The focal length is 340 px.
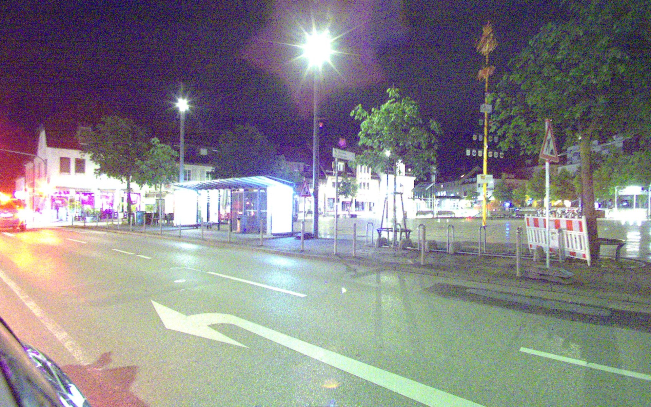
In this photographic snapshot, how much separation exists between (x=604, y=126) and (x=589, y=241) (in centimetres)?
317

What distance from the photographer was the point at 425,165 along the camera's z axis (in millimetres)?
13116

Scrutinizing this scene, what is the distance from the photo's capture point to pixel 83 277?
23.1 ft

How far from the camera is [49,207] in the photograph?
33723mm

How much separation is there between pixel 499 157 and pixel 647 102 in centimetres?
1676

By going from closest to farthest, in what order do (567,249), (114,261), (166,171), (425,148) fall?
(567,249) → (114,261) → (425,148) → (166,171)

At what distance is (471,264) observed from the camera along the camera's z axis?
799cm

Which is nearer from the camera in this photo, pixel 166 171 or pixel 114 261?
pixel 114 261

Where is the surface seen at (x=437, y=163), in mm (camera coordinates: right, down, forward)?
(4449, -1418, 12842)

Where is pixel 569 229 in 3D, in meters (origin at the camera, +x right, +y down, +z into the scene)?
(5.97, 0.62, 8.10)

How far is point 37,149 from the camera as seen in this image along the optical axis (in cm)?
3822

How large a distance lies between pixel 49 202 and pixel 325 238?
33.5 meters

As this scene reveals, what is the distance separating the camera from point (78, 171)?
111 ft

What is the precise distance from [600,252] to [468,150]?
15871 mm

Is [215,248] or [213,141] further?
[213,141]

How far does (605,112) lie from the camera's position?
7342 mm

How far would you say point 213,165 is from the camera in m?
35.6

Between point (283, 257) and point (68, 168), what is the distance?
33.6 meters

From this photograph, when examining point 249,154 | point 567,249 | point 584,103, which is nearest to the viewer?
point 584,103

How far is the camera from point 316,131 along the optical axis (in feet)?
46.1

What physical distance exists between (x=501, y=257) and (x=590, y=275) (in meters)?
2.23

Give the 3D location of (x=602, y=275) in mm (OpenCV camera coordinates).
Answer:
(5590, 1402, 6711)

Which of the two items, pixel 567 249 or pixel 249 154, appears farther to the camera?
pixel 249 154
